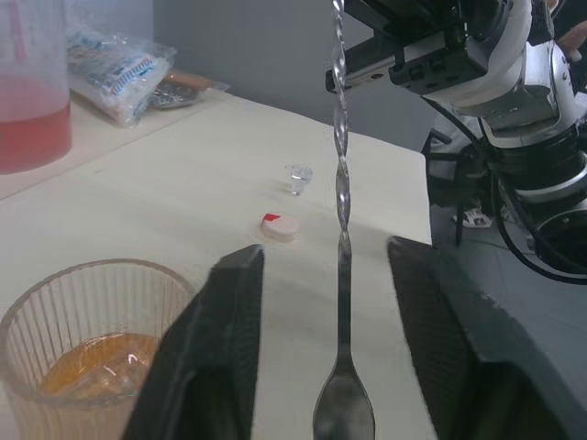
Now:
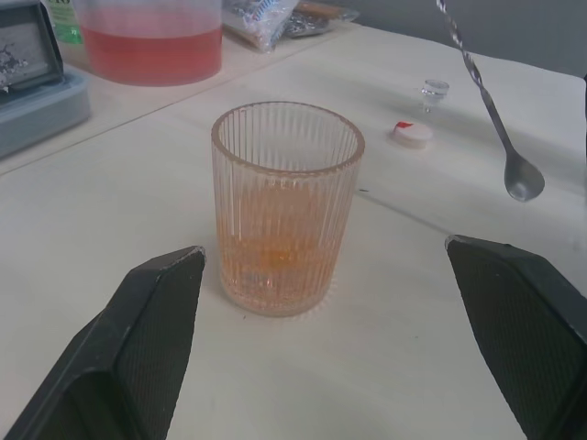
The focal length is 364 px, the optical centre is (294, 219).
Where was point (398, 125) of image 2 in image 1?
[266, 217]
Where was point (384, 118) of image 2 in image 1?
[253, 208]
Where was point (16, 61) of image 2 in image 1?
out of view
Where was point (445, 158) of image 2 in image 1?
[312, 250]
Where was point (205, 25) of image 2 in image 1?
[47, 106]
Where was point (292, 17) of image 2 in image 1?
[157, 91]
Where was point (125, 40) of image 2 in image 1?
out of view
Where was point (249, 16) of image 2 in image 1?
[107, 89]
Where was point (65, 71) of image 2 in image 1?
out of view
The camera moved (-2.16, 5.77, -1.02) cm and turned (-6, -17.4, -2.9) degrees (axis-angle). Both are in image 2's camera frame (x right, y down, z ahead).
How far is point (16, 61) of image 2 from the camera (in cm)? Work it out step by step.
Same point in image 1: out of view, so can't triangulate
Depth by eye ~ 28.6 cm
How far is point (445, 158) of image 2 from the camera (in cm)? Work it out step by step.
Same point in image 1: (312, 250)
Lens distortion: small
Corrected for the turn = (312, 250) rotated by (6, 17.4, 2.9) degrees = (427, 216)
Disparity in y = 216 - 158 = 58 px
Pixels from centre = 216 - 219 = -3 px
Depth = (focal length * move down - pixels from centre * move ahead) / disparity = (364 * 5.77 - (-3) * (-1.02)) / 58 = (2100.28 - 3.06) / 58 = 2097.22 / 58 = 36.2 cm
